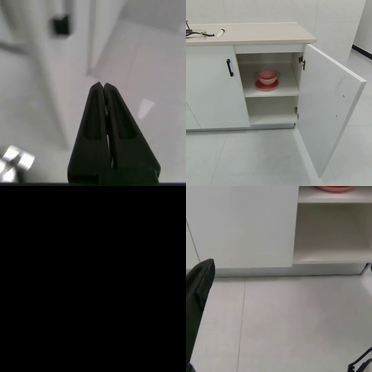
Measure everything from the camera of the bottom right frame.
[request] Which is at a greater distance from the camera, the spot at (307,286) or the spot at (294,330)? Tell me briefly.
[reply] I'd go with the spot at (307,286).
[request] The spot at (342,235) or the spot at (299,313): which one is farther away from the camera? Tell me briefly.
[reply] Looks like the spot at (342,235).
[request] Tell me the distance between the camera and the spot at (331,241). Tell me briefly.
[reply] 1013 mm from the camera.
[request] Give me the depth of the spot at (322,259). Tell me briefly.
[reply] The depth is 935 mm.
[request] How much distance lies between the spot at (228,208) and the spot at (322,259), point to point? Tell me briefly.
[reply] Around 452 mm.
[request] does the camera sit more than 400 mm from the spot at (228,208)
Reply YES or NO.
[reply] YES
